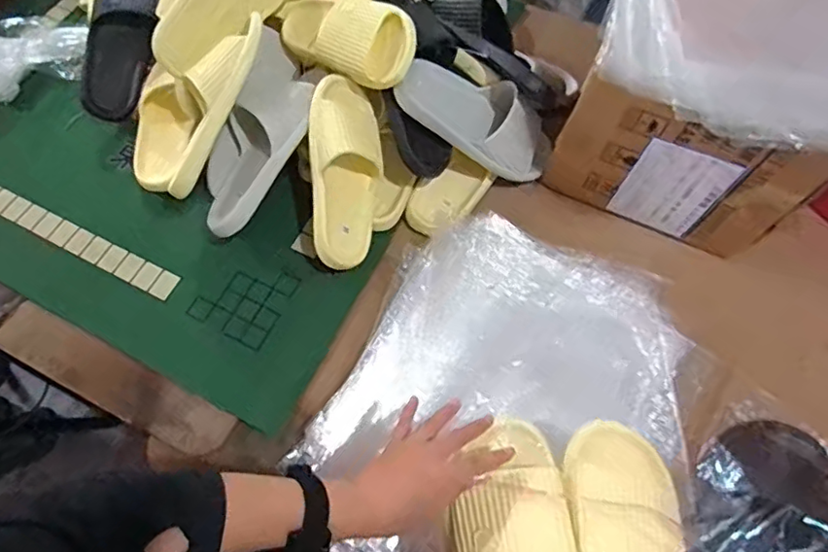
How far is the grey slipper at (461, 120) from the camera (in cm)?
78.8
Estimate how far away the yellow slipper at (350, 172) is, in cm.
76.3
